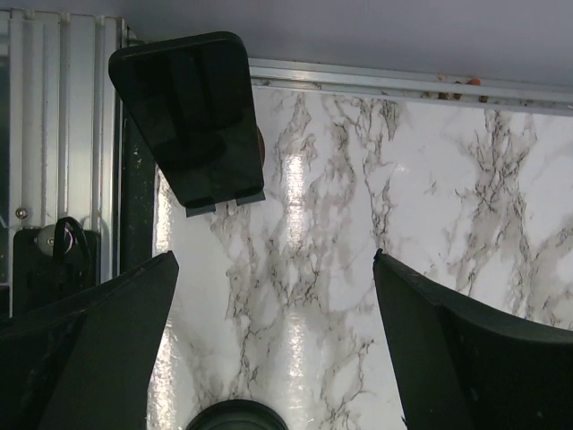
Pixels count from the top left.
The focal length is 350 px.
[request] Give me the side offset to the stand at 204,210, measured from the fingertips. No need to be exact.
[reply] Left by 6 centimetres
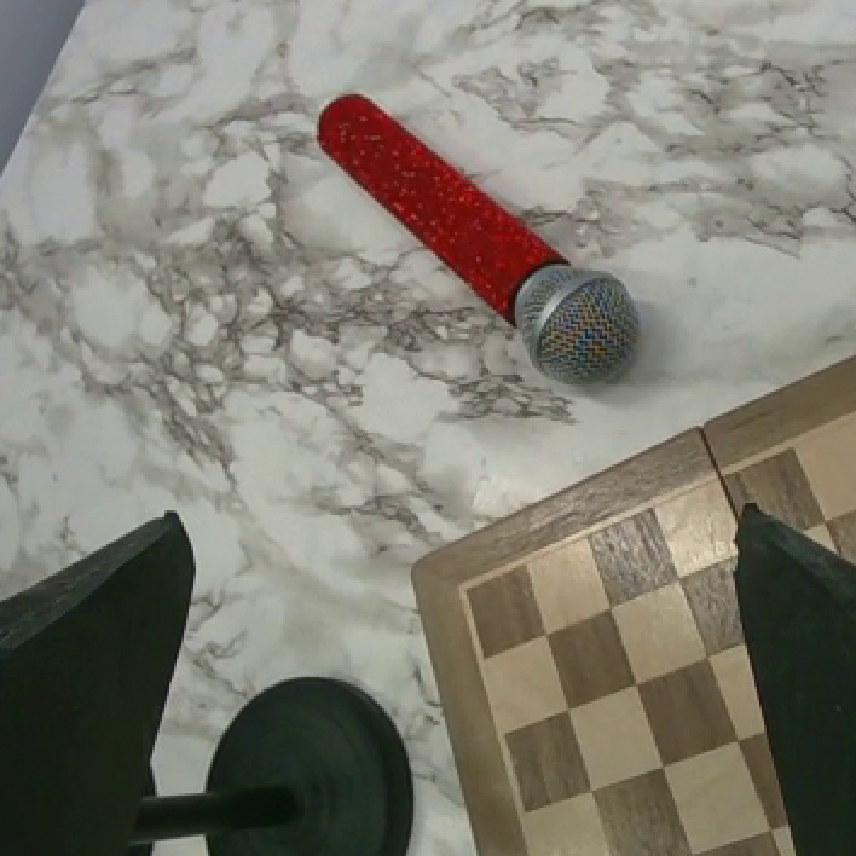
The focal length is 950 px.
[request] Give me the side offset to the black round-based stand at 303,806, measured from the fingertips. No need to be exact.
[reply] Left by 8 centimetres
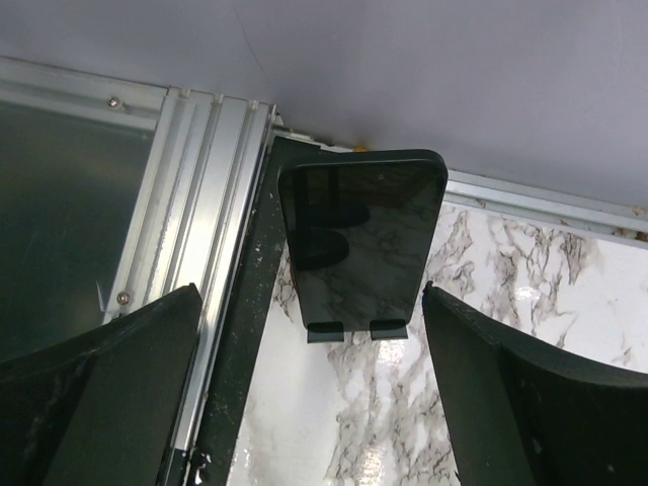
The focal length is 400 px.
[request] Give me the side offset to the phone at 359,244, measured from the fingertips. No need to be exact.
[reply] Right by 2 centimetres
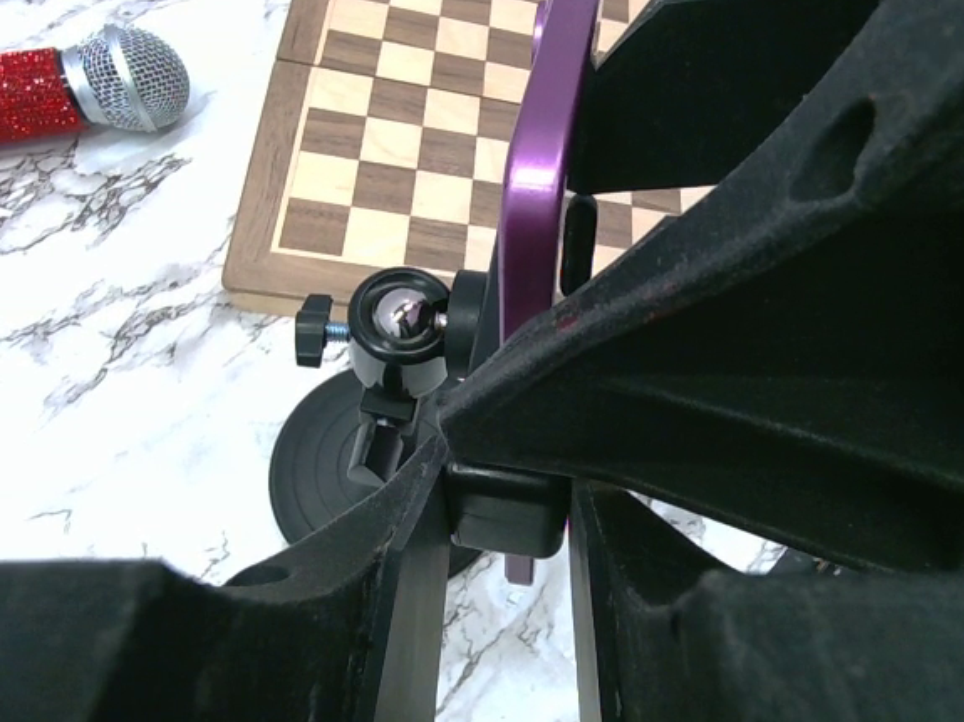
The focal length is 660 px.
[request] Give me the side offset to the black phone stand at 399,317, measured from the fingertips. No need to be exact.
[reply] Left by 3 centimetres
